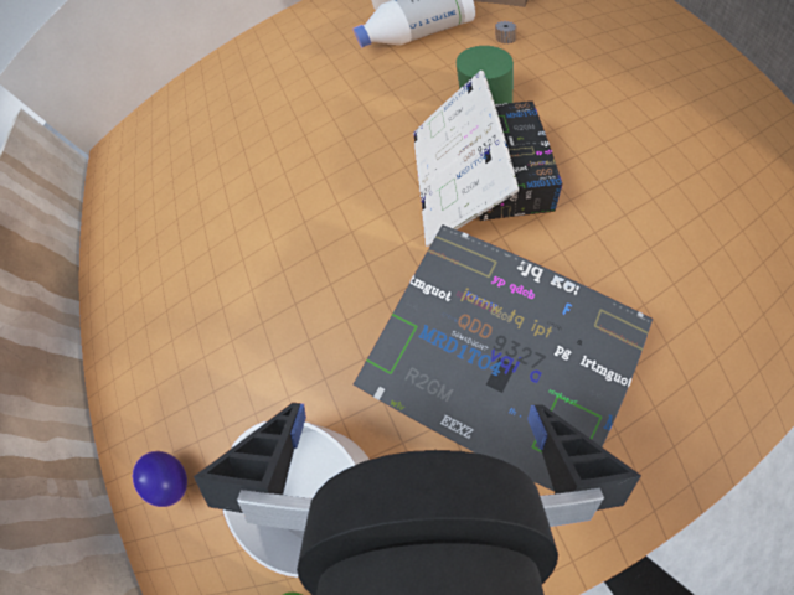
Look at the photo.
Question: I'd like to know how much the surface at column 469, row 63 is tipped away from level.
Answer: 0°

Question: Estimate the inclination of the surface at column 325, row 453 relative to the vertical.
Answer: 90°

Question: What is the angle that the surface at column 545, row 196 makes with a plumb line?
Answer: 0°

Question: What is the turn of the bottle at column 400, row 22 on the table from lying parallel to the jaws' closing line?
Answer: 23°

